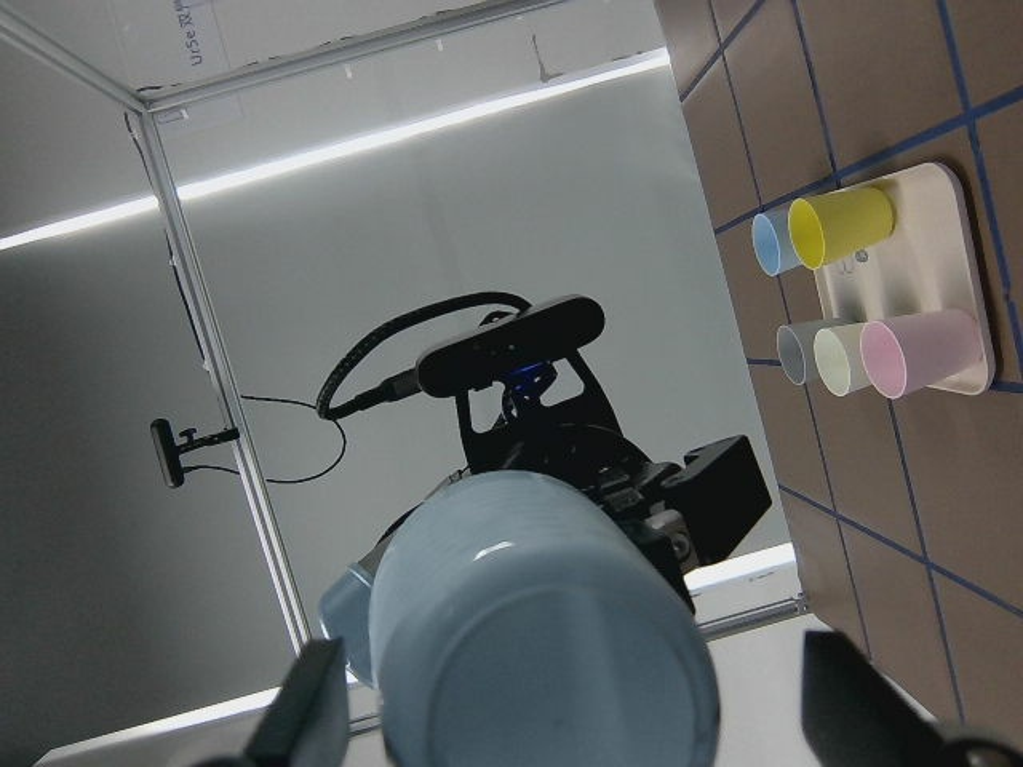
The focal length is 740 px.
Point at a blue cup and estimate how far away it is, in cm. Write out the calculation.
Location: (772, 243)
Endpoints: (767, 213), (781, 272)
Size in the image = sqrt((781 - 767)^2 + (272 - 213)^2) = 61 px
Real size: about 7.2 cm
Distance = focal length * real size / size in the image = 740 * 7.2 / 61 = 87.3 cm
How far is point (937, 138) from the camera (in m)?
0.663
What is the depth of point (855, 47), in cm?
74.6
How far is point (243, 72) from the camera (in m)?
1.330
